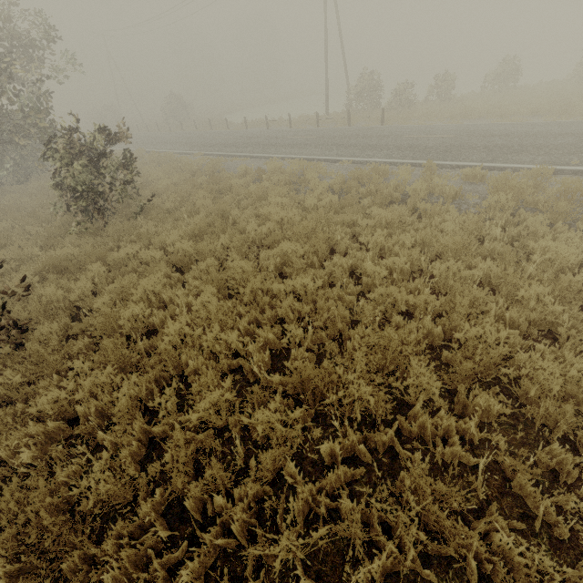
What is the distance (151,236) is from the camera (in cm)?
823

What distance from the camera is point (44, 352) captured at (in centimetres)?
451

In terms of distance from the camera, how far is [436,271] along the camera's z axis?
197 inches

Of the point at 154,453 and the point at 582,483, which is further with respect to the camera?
the point at 154,453

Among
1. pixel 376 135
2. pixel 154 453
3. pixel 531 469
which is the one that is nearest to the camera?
pixel 531 469

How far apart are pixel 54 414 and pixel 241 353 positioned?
2.54m

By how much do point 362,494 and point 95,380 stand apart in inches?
141

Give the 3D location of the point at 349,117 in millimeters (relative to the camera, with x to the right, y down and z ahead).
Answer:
(3848, -11543, 19391)

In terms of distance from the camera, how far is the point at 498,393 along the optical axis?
3613 millimetres

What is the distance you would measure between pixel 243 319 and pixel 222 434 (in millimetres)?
1754

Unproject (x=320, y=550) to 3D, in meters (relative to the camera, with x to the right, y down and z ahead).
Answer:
(0.26, 2.35, 2.64)

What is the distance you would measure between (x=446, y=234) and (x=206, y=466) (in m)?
6.21

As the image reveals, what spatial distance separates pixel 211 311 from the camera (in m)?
4.71

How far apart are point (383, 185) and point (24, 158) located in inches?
768

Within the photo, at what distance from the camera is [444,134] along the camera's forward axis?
1316cm

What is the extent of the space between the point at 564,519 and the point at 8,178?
27003mm

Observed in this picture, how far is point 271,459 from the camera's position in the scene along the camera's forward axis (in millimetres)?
2938

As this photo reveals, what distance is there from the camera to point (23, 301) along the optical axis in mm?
6422

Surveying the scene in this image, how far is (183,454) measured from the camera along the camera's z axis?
2953 mm

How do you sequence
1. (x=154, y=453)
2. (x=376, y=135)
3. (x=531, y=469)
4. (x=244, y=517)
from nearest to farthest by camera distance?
1. (x=244, y=517)
2. (x=531, y=469)
3. (x=154, y=453)
4. (x=376, y=135)

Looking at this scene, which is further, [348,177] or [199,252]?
[348,177]
